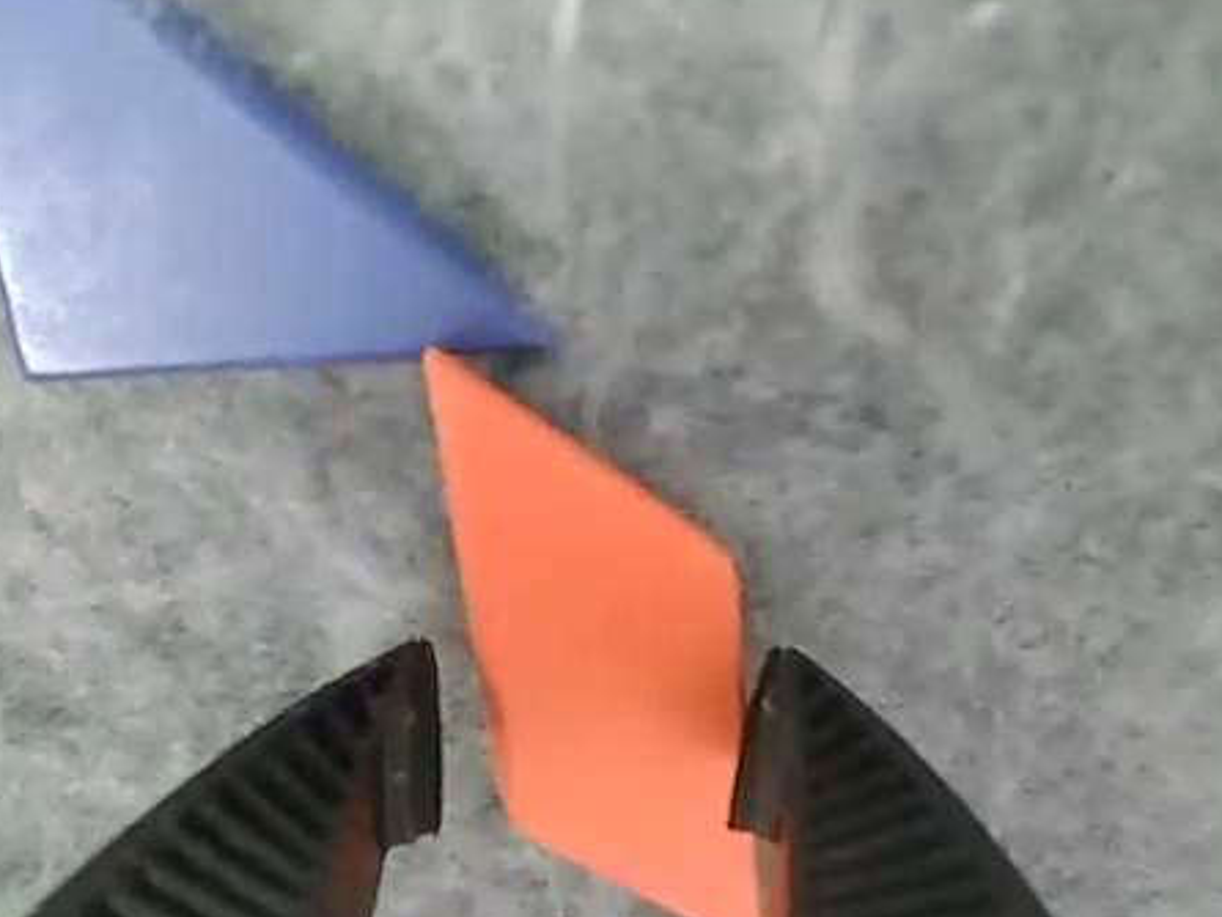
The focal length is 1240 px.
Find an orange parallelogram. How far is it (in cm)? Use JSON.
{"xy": [597, 613], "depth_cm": 11.8}
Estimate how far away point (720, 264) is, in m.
0.115
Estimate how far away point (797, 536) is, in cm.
12.5
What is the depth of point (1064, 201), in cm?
11.3
